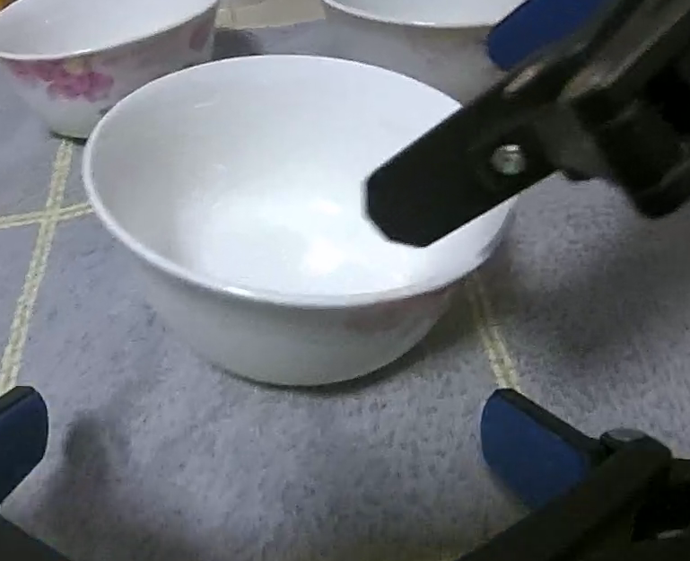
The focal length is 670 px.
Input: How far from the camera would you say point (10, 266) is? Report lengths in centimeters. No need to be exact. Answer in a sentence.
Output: Point (10, 266) has a depth from the camera of 22 centimeters.
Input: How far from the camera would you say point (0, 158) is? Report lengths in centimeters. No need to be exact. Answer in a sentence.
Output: Point (0, 158) has a depth from the camera of 27 centimeters.
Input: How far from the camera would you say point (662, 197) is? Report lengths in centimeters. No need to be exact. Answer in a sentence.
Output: Point (662, 197) has a depth from the camera of 7 centimeters.
